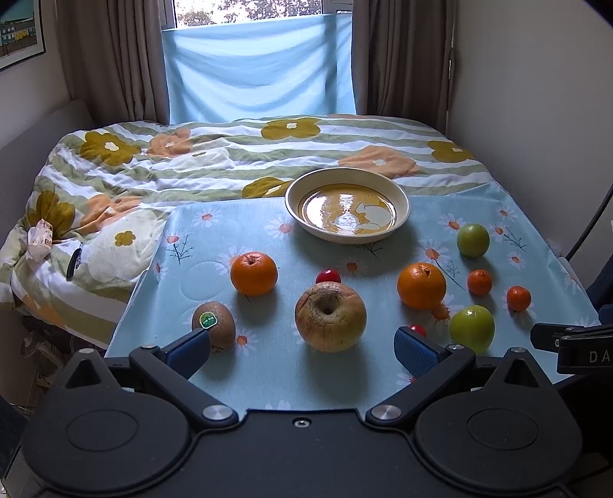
Prompt: Which one is closer to the lens, the flowered quilt at 153,160 or the kiwi at 216,328, in this image?
A) the kiwi
B) the flowered quilt
Response: A

Prompt: Which one is closer to the lens, the spot at 140,97 or the wrinkled yellow apple at 329,316, in this image?
A) the wrinkled yellow apple at 329,316
B) the spot at 140,97
Response: A

Prompt: Which one is closer to the lens, the blue daisy cloth at 268,368 or the spot at 428,356, in this image?
A) the spot at 428,356
B) the blue daisy cloth at 268,368
Response: A

Prompt: Which one is closer to the lens, the spot at 305,85 or the spot at 210,140, in this image?
A) the spot at 210,140
B) the spot at 305,85
Response: A

Prompt: Which one is closer to the lens, the spot at 174,386 or the spot at 156,255, in this image?
A) the spot at 174,386
B) the spot at 156,255
Response: A

Prompt: Measure the straight-line distance from the blue daisy cloth at 268,368 to the kiwi at 216,328.
A) 10 centimetres
B) 15 centimetres
C) 5 centimetres
D) 7 centimetres
Response: D

Prompt: camera to the spot at 218,94 distance pls
A) 142 centimetres
B) 521 centimetres
C) 272 centimetres
Response: A

Prompt: I want to know how far the flowered quilt at 153,160 is from the wrinkled yellow apple at 329,316.
A) 116 centimetres
B) 76 centimetres
C) 269 centimetres
D) 176 centimetres
Response: A

